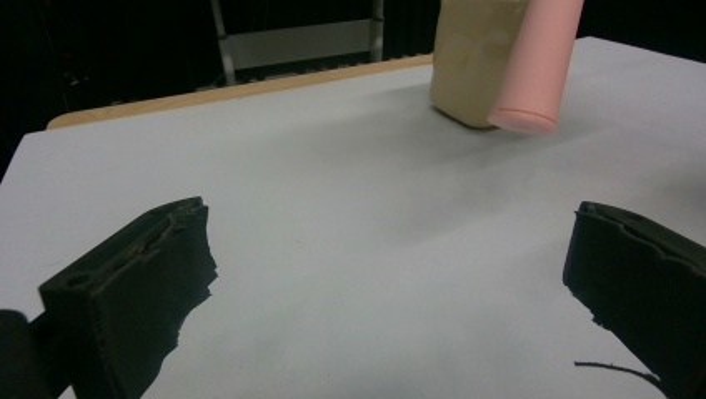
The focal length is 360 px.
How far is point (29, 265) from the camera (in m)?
0.210
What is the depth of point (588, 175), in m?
0.280
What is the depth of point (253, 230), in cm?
23.2
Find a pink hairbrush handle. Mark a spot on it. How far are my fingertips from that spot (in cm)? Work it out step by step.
Where the fingertips would meet: pixel (383, 223), depth ≈ 11.4 cm
Pink hairbrush handle: pixel (525, 110), depth ≈ 17.3 cm
Forward = object depth − fingertip depth = 17.3 − 11.4 = 5.9 cm
Right of the fingertips ≈ 7.3 cm
Down from the fingertips ≈ -5.0 cm
Straight-line distance = √(forward² + right² + down²) = √(5.9² + 7.3² + (-5.0)²) = 10.6 cm
